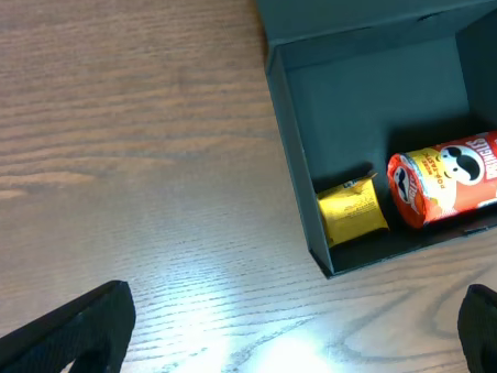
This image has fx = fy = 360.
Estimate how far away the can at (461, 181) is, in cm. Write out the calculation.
True size ≈ 6.1 cm
Endpoints: (449, 142), (471, 211)
Size in the image = sqrt((471 - 449)^2 + (211 - 142)^2) = 72 px
Distance = focal length * true size / size in the image = 360 * 6.1 / 72 = 30.5 cm
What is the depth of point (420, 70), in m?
0.357
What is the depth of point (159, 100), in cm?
32.9
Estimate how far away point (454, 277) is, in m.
0.375
